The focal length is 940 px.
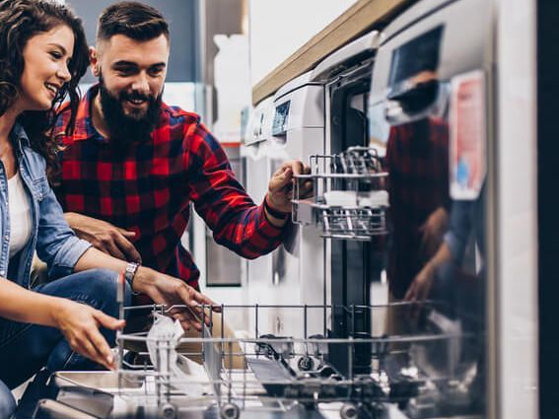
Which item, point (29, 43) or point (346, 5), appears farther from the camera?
point (346, 5)

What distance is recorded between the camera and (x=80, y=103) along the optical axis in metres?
2.13

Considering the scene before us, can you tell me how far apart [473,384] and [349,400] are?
27 centimetres

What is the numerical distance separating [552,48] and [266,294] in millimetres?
1426

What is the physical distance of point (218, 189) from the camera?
84.9 inches

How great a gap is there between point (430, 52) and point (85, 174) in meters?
1.35

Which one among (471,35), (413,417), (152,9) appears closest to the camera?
(471,35)

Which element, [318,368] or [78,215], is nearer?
[318,368]

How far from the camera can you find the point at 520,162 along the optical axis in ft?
2.68

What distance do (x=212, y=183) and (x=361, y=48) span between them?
97 centimetres

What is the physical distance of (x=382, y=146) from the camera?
1139 mm

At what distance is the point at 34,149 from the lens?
180 cm

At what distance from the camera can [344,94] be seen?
158 centimetres

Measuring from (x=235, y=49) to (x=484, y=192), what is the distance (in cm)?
425

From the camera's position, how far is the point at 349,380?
1.15 meters

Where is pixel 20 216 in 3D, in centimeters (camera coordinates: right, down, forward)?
(-48, 1, 172)

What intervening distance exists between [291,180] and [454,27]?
79 cm

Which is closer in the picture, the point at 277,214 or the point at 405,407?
the point at 405,407

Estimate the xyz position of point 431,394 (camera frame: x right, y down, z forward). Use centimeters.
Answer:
(15, 19, 98)

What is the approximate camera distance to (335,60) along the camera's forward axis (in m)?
1.39

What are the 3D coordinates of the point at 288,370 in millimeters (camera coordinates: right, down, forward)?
(12, 220, 1296)

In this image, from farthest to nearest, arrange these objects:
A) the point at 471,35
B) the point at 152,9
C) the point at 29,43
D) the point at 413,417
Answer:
the point at 152,9
the point at 29,43
the point at 413,417
the point at 471,35

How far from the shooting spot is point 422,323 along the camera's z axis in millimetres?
1006
